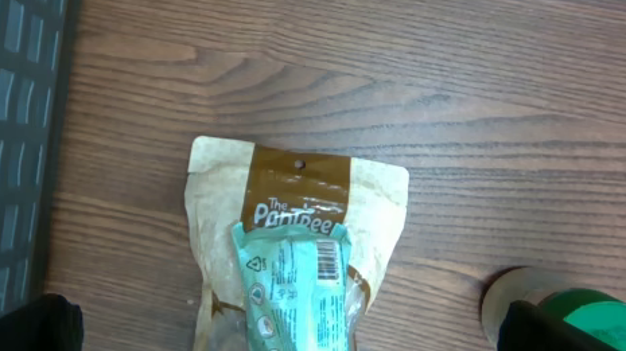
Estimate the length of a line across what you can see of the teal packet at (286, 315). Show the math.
Physical span ~ 5.9 cm
Edge pixels: (246, 316), (343, 314)
Span in the image = sqrt((343 - 246)**2 + (316 - 314)**2) = 97 px
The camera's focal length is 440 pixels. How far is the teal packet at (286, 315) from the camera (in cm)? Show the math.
Depth = focal length * physical span / span in the image = 440 * 5.9 / 97 = 26.8 cm
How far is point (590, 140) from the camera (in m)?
0.311
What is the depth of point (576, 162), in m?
0.311
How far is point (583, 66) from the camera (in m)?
0.312
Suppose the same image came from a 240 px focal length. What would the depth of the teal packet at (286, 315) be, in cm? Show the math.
Depth = focal length * physical span / span in the image = 240 * 5.9 / 97 = 14.6 cm
